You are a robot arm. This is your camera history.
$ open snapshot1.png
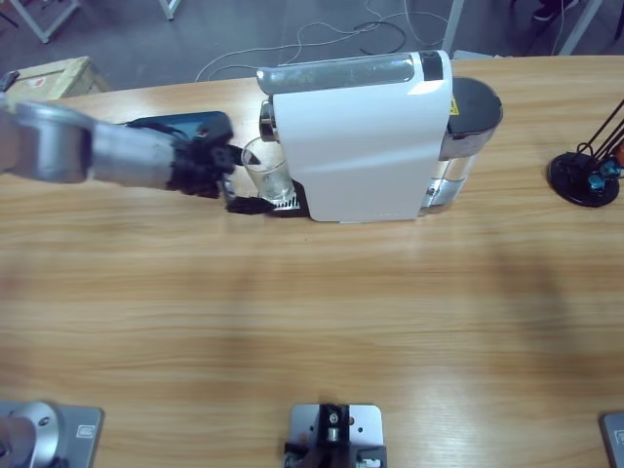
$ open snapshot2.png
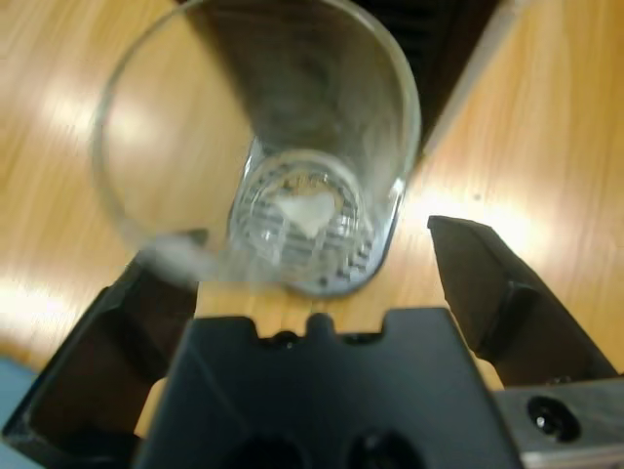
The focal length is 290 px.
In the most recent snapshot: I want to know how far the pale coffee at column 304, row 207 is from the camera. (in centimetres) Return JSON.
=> {"result_cm": 14.3}
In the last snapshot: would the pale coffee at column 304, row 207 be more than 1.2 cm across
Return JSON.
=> {"result": true}
